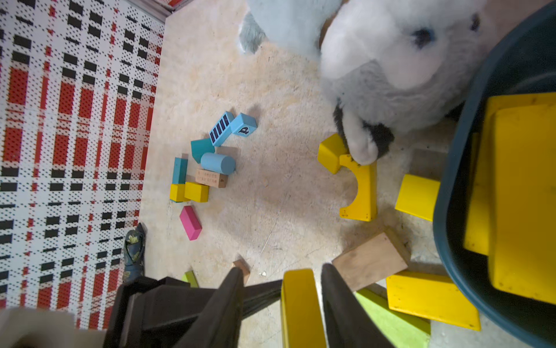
Operator: Is the fluffy grey plush toy less than 5.6 cm from where the fingers end? Write 1 for yes and 0 for no.
Robot: 0
Operator: How far left or right of the fingertips is the yellow bar at [423, 295]?
Robot: 11.7 cm right
Operator: Along the tool's pointing axis, how far past the tip is the yellow bar at [423, 295]?
Robot: 3.9 cm
